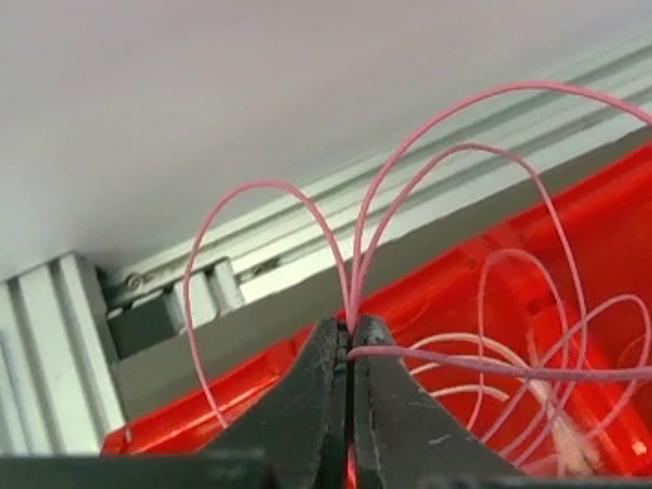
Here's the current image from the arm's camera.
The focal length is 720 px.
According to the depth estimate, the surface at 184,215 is 48.8 cm from the camera.
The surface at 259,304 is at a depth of 44.5 cm.
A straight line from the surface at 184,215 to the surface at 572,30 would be 28.1 cm long.
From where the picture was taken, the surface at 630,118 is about 44.9 cm away.
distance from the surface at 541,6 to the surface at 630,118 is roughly 9.8 cm
